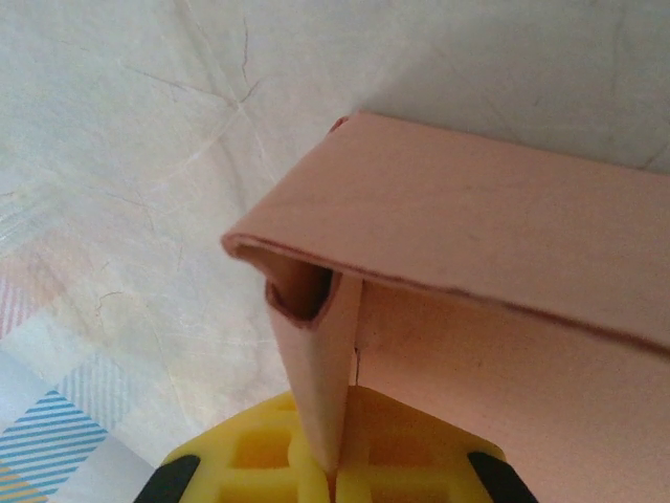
The depth at point (x=138, y=199) is 115 millimeters.
Going straight from point (x=121, y=434) to point (x=138, y=199) covers 384 millimeters.
The range from the camera to point (x=210, y=435) is 68 millimeters.
The straight-line distance between point (x=408, y=439) and point (x=410, y=428) is 2 millimeters.
The image puts point (x=410, y=428) at a depth of 70 millimeters.
The 3D distance between point (x=309, y=20) and point (x=210, y=435) comes to 67 millimeters.
From the camera's viewpoint, the farther of point (x=394, y=461) and point (x=121, y=434) is point (x=121, y=434).
